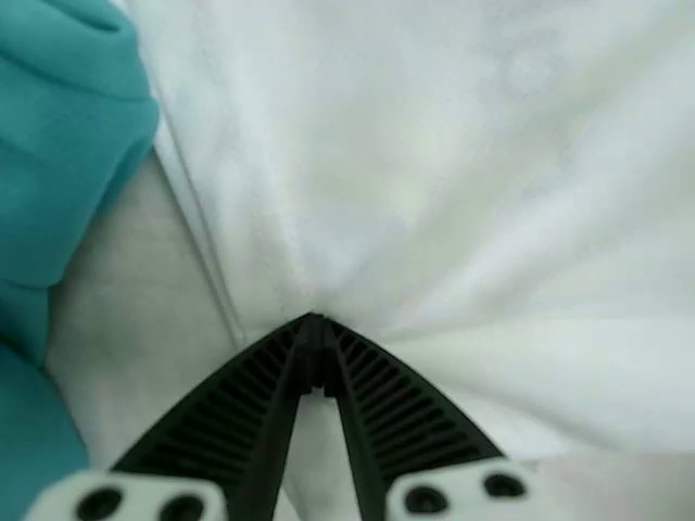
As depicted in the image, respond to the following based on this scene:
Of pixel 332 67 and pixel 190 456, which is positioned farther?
pixel 332 67

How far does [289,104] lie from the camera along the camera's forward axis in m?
0.111

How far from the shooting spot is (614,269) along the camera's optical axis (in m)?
0.120

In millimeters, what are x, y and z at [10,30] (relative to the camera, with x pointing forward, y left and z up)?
(68, 47, 32)

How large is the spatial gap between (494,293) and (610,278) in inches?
1.12

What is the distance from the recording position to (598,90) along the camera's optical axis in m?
0.104

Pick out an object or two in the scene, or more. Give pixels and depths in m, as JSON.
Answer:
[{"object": "white shirt", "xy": [456, 164], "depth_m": 0.114}]

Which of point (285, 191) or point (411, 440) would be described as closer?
point (411, 440)

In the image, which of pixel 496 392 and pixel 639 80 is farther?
pixel 496 392

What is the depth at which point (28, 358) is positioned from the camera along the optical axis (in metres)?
0.116

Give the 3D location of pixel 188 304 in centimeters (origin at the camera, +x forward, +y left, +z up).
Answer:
(12.2, 3.9, -1.1)

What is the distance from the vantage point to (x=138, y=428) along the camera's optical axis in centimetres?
13.4

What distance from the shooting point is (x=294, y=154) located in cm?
11.4

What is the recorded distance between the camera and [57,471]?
12.1 cm

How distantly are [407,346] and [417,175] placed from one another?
0.044 meters

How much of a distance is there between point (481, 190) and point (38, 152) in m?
0.088

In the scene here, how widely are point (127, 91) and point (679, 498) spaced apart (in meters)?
0.170

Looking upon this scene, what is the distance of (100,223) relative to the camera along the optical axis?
0.115 m
